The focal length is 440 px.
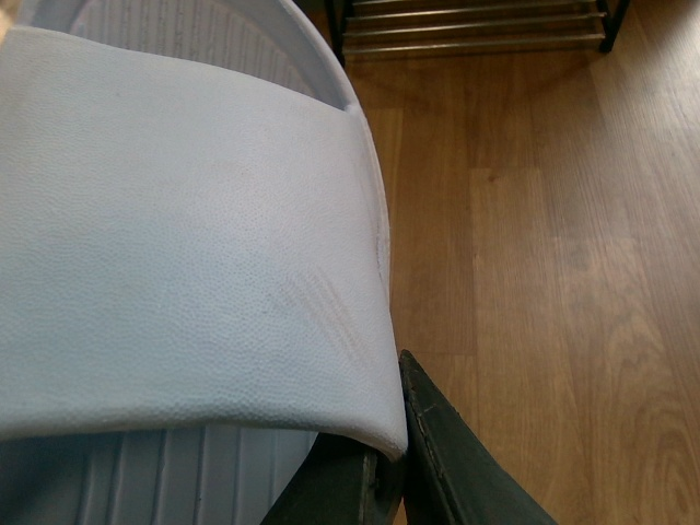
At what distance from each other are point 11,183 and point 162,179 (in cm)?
2.1

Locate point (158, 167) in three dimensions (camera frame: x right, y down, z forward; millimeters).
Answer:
(-30, -16, 68)

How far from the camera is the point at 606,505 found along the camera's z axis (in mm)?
425

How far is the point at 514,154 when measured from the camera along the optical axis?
64.3 cm

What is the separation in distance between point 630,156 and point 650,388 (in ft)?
1.08

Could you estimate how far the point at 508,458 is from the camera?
0.46m

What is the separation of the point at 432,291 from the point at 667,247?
0.30 m

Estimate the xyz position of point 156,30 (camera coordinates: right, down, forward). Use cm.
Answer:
(-4.8, -5.9, 10.7)

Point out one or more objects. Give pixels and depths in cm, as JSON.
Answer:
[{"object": "held sandal", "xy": [185, 241], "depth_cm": 6.2}]

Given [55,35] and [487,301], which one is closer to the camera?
[55,35]

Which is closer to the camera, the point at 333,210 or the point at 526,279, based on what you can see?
the point at 333,210

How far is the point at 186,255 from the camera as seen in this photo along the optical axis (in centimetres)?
6.2

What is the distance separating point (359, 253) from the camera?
8.0 centimetres

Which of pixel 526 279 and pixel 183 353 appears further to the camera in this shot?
pixel 526 279

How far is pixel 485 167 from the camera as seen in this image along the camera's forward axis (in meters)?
0.64

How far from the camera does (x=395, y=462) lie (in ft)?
0.23

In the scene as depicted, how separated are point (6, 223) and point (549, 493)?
1.663ft

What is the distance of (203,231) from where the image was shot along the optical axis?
6.4cm
